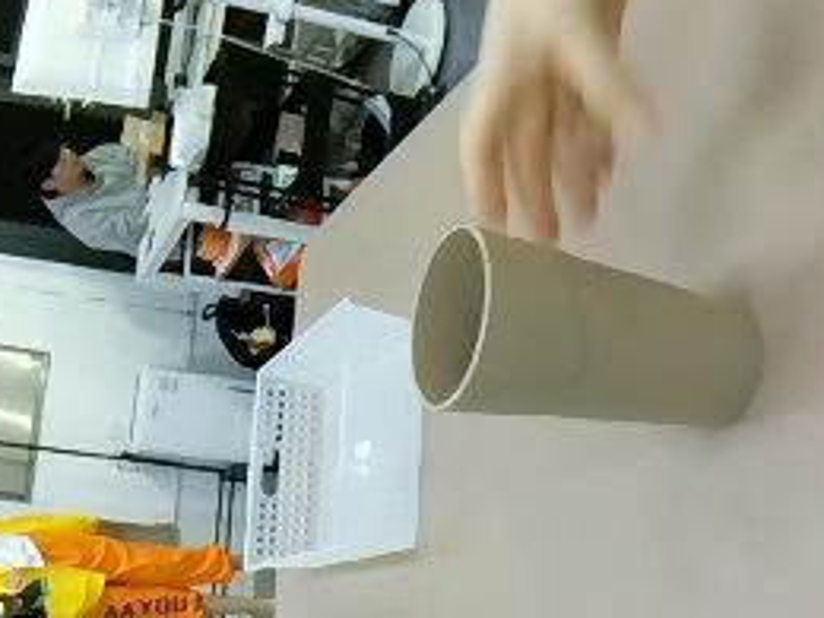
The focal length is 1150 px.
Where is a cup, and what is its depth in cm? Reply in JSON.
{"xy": [530, 328], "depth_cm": 49.0}
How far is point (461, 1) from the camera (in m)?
3.287
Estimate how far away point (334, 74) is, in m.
3.324
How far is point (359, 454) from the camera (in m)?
1.027
